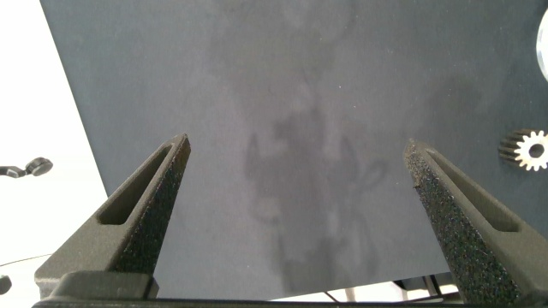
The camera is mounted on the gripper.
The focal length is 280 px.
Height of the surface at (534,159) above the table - 2.3 centimetres
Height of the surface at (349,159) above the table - 0.0 centimetres
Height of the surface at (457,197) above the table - 24.4 centimetres
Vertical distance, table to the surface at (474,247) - 25.5 centimetres
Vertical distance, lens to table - 33.3 centimetres
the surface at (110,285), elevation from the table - 28.3 centimetres
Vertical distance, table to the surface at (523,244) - 26.0 centimetres
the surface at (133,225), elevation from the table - 26.5 centimetres
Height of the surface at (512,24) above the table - 0.0 centimetres
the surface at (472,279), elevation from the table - 25.5 centimetres
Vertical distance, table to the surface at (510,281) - 26.8 centimetres
